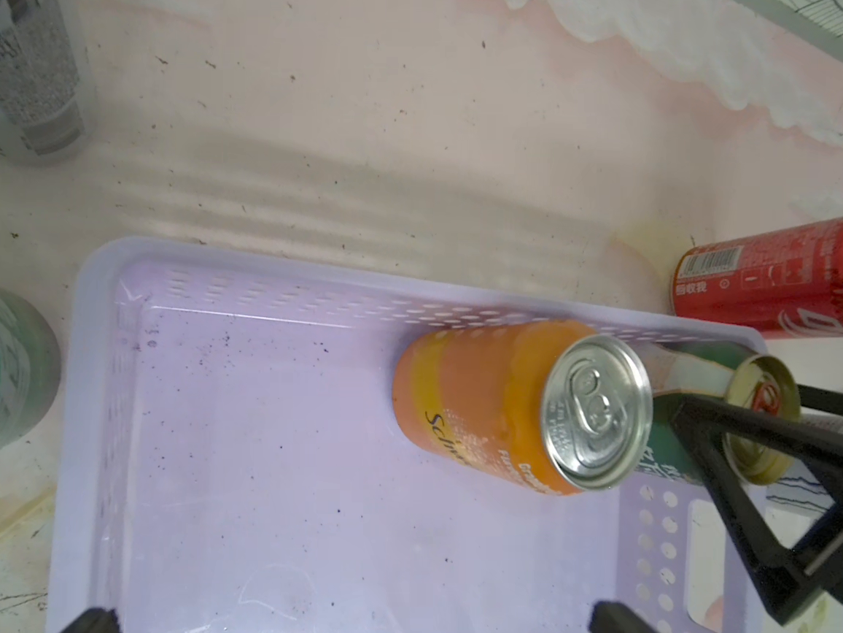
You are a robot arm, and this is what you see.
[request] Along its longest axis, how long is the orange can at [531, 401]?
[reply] 116 millimeters
